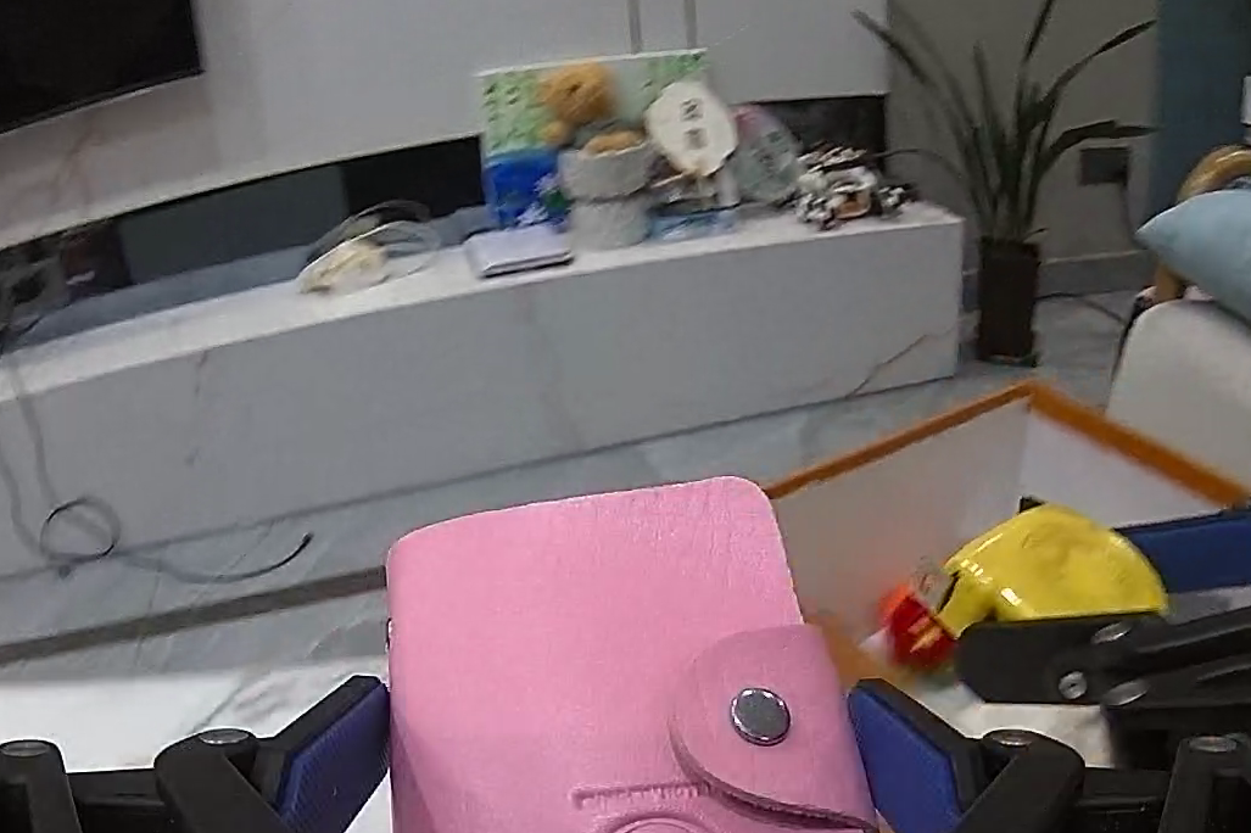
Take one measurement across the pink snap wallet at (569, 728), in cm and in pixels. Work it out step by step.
Physical size: about 7.0 cm
Edges: (391, 737), (849, 715)
Size in the image = sqrt((849 - 391)^2 + (737 - 715)^2) = 459 px
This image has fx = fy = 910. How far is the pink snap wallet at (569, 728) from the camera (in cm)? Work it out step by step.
Distance from the camera = focal length * physical size / size in the image = 910 * 7.0 / 459 = 13.9 cm
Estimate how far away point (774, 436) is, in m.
1.487
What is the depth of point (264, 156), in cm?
135.7
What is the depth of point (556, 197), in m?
1.499
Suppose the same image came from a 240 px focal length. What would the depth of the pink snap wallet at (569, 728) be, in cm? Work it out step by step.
Distance from the camera = focal length * physical size / size in the image = 240 * 7.0 / 459 = 3.7 cm
